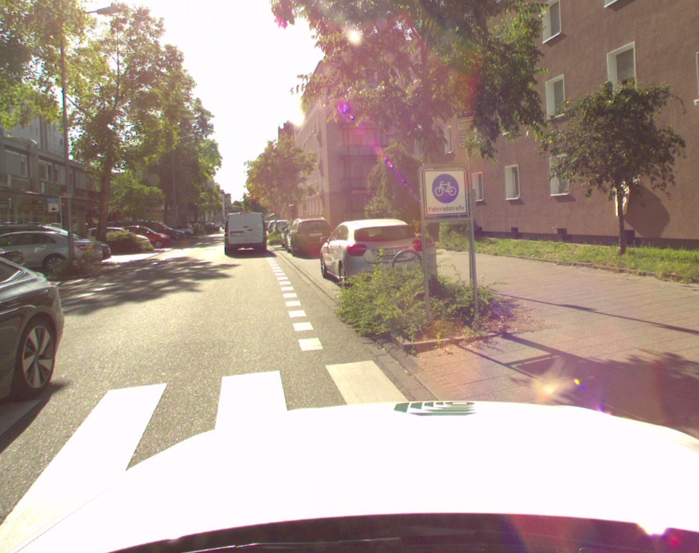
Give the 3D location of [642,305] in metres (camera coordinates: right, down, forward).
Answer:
(4.19, 0.44, 6.55)

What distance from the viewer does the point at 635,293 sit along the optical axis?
7398mm

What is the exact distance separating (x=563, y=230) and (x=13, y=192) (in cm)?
2922

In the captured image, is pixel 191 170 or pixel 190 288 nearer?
pixel 190 288

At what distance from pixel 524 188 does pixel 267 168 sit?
713 inches

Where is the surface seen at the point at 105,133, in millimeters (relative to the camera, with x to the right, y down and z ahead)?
(-12565, -7539, 27424)

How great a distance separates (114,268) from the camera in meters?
20.0

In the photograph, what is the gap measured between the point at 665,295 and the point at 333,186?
38277 mm

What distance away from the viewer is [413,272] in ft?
26.9

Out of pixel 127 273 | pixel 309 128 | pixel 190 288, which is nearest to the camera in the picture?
pixel 190 288

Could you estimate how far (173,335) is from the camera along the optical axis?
717 cm

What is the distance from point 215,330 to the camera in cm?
735

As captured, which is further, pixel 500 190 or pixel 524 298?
pixel 500 190

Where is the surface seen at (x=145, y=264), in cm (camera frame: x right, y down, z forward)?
(-803, -60, 2148)

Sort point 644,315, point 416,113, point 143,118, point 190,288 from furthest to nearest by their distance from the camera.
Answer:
point 143,118, point 190,288, point 416,113, point 644,315

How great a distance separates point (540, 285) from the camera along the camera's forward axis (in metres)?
8.93

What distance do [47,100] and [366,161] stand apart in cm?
2923

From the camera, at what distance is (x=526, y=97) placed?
833cm

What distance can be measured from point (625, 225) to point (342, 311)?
7758 mm

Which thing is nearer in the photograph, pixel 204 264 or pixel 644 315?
pixel 644 315

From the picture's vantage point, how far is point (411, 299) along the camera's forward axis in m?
6.85

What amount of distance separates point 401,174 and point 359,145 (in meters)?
20.0

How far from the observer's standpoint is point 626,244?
13.8 meters
